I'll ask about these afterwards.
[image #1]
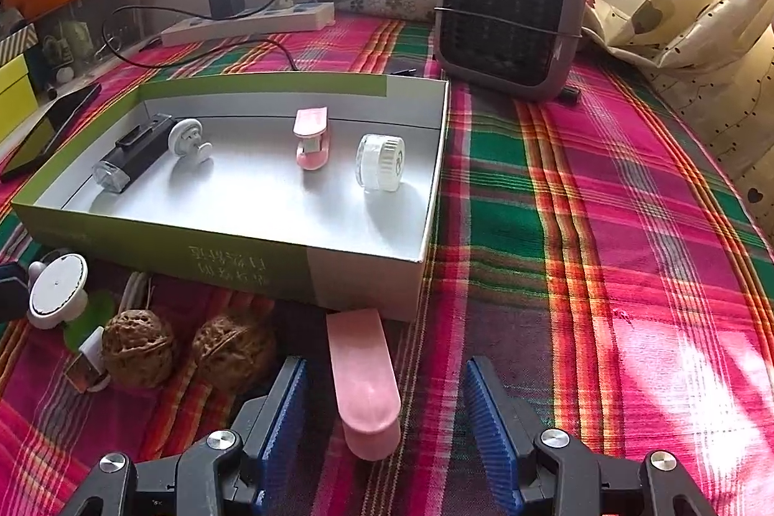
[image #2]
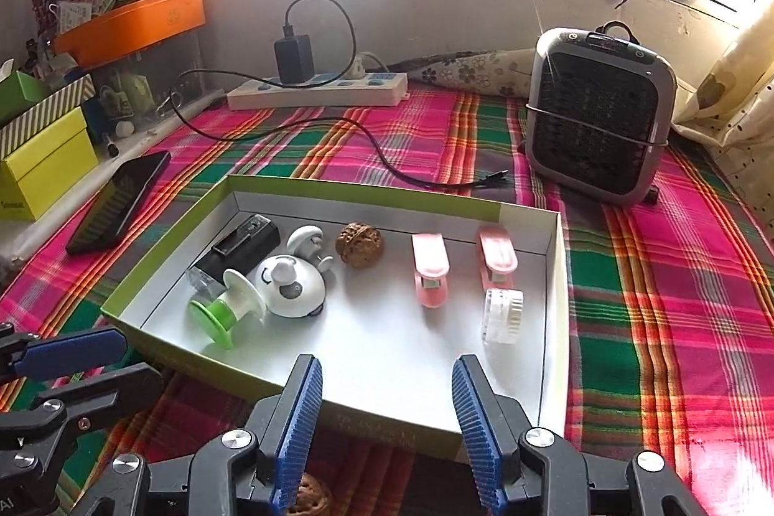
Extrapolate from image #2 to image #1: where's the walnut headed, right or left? Left
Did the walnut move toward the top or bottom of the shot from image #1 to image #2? Top
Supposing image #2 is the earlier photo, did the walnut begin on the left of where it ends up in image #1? No
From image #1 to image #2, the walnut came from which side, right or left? Left
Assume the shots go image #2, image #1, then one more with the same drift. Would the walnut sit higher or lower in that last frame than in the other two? Lower
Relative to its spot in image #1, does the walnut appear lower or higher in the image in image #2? Higher
